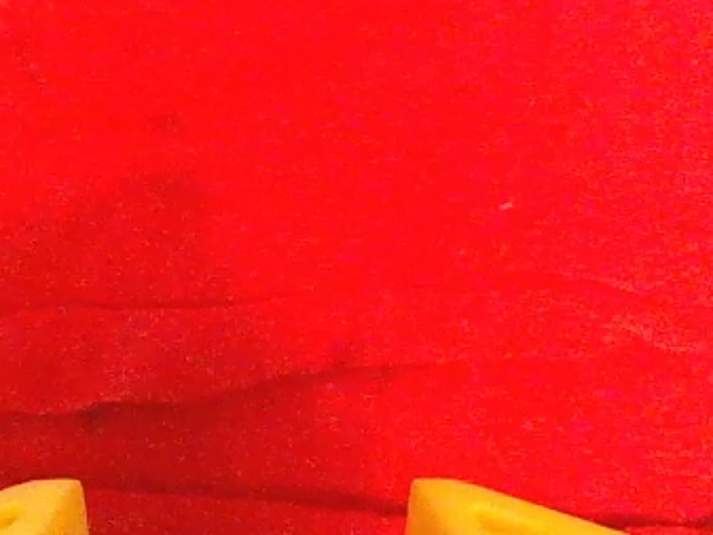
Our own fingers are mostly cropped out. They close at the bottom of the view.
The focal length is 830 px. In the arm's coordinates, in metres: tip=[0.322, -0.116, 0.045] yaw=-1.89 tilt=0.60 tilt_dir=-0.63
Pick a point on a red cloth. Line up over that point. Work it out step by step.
Red cloth: pixel (316, 123)
Where the gripper would land: (207, 479)
Gap right in the picture ≈ 0.016 m
Gap up in the picture ≈ 0.053 m
Picture right, in the arm's axes = (cos(yaw), sin(yaw)) = (cos(-1.89), sin(-1.89)) = (-0.314, -0.949)
Picture up, in the arm's axes = (-sin(yaw), cos(yaw)) = (0.949, -0.314)
Move = gap right × picture right + gap up × picture up = 0.016 × (-0.314, -0.949) + 0.053 × (0.949, -0.314) = (0.045, -0.032) m
Goal = tip + move = (0.322, -0.116) + (0.045, -0.032) = (0.367, -0.148) m
Length of the move = √(0.045² + (-0.032)²) = 0.055 m
Lined up already (within 0.02 m)? 0.055 ≥ 0.02, so no
